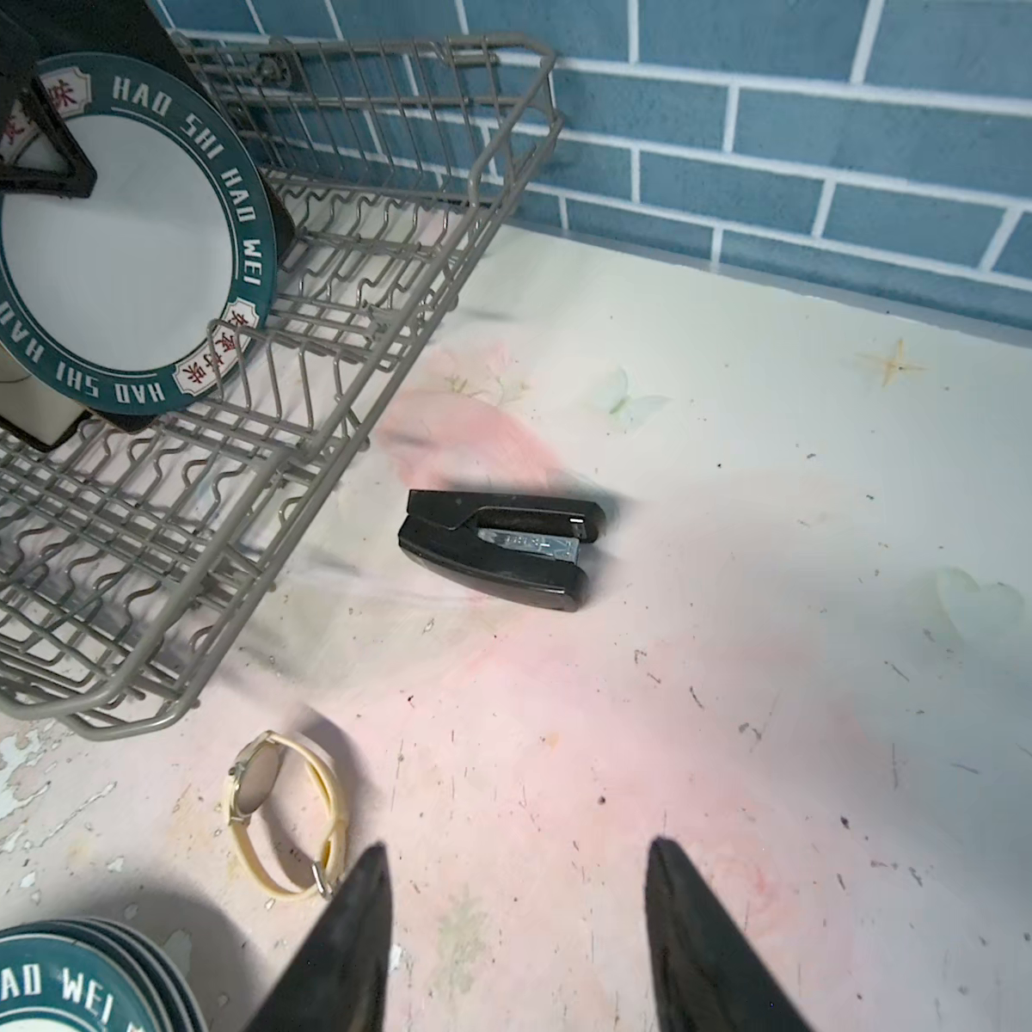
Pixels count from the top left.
Question: Relative to the camera, what is the 3D location of the black stapler? Give three values in cm along the axes x right, y down, z forward.
Answer: (-0.2, 0.4, 29.3)

Question: Determine the vector, in cm, from the camera's origin to the cream wristwatch, with components along x right, y down, z forward.
Answer: (-11.6, 10.4, 26.7)

